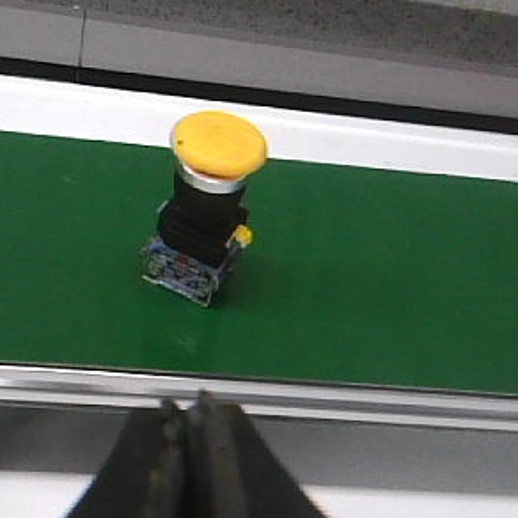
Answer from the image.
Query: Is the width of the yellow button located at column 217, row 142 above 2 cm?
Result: Yep.
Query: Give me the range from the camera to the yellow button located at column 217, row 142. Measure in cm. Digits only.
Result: 32.6
